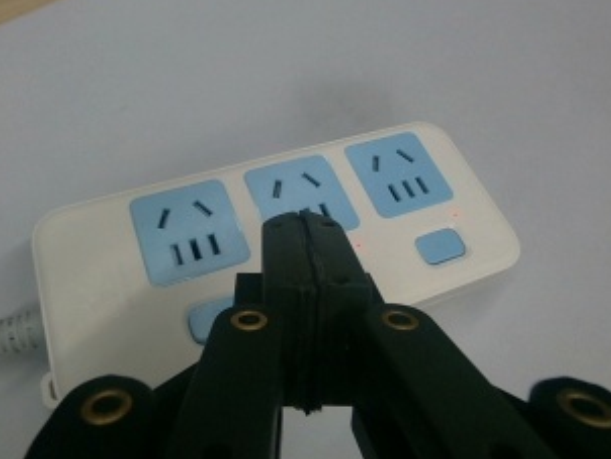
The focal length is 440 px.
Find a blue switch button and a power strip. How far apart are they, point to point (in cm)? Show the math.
Blue switch button: at (440, 245), depth: about 15.8 cm
Power strip: at (142, 251), depth: about 14.4 cm
Gap across the image: about 10.4 cm
Depth gap = 15.8 - 14.4 = 1.4 cm
Total distance = sqrt(gap across the image^2 + depth gap^2) = sqrt(10.4^2 + 1.4^2) = 10.5 cm
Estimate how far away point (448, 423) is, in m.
0.050
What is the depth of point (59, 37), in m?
0.229
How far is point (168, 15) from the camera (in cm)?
24.5
